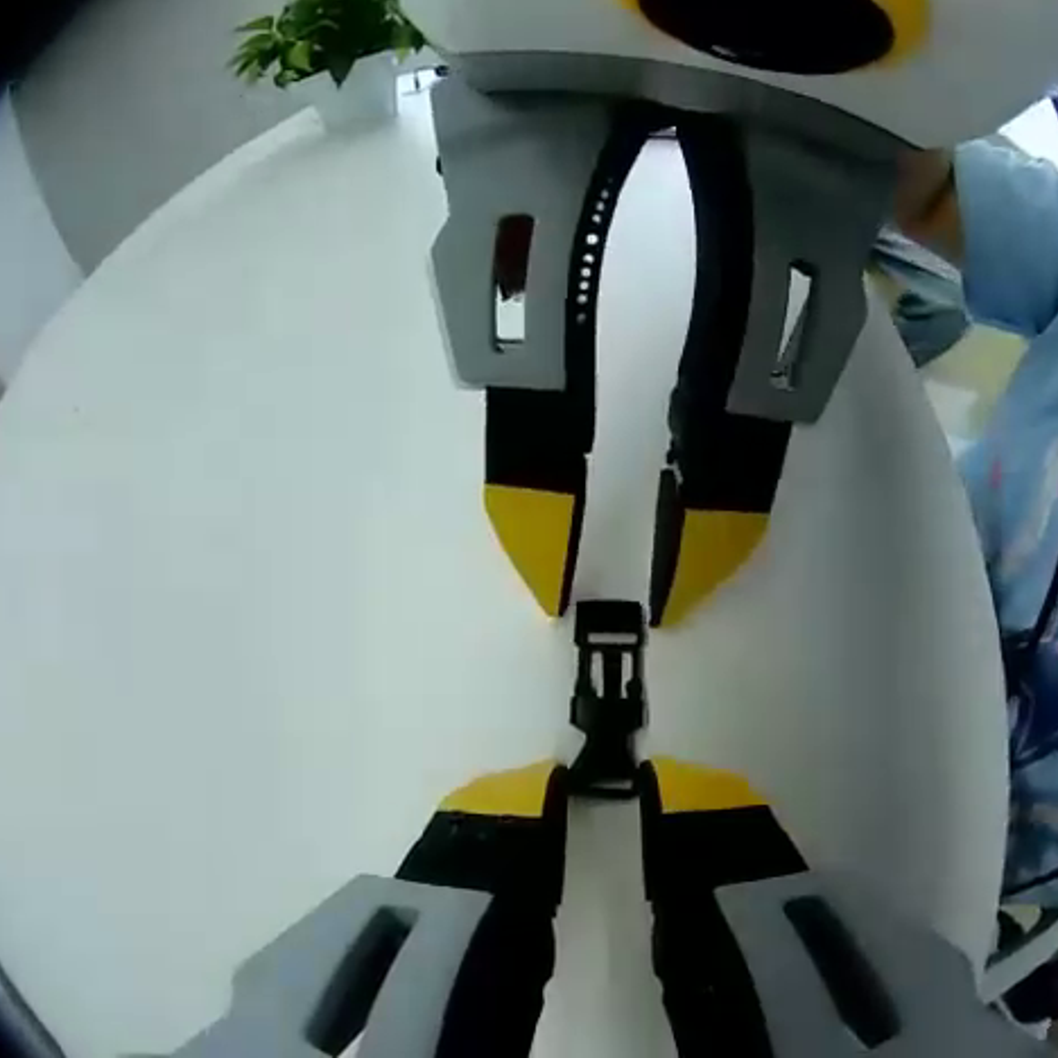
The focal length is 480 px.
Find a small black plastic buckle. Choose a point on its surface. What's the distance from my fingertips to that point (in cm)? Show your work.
Where the fingertips would meet: at (580, 724), depth ≈ 12.4 cm
Small black plastic buckle: at (609, 708), depth ≈ 12.3 cm
Ahead = object depth - fingertip depth = 12.3 - 12.4 = -0.1 cm
Right of the fingertips ≈ 0.8 cm
Down from the fingertips ≈ -0.5 cm
Distance = sqrt(ahead^2 + right^2 + down^2) = sqrt((-0.1)^2 + 0.8^2 + (-0.5)^2) = 0.9 cm
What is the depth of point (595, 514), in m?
0.156
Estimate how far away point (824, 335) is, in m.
0.077
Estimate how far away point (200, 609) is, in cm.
13.9
